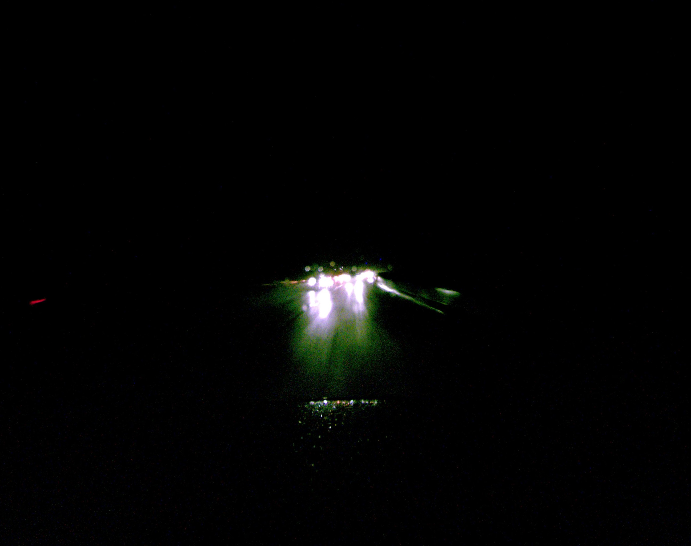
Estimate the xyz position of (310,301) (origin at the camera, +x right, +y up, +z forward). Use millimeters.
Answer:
(-2301, -1622, 15373)

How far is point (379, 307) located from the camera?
11.1 meters

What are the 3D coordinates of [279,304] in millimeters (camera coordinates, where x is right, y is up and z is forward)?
(-3943, -1665, 14288)

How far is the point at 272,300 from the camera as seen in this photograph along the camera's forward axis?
16.8m

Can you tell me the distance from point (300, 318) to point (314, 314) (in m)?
1.05

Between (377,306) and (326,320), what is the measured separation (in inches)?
140

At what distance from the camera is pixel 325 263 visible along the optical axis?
18.2ft

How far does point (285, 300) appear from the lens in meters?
16.2

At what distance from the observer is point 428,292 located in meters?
10.7

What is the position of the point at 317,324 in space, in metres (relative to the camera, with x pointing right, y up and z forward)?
(-0.95, -1.60, 7.93)

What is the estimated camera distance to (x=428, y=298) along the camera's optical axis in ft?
34.8

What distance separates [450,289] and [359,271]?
36.8 m

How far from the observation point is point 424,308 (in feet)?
34.5

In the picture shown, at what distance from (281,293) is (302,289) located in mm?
4732

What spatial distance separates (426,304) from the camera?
1050 cm

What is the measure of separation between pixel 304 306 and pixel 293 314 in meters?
2.51

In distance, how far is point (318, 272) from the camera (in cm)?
539
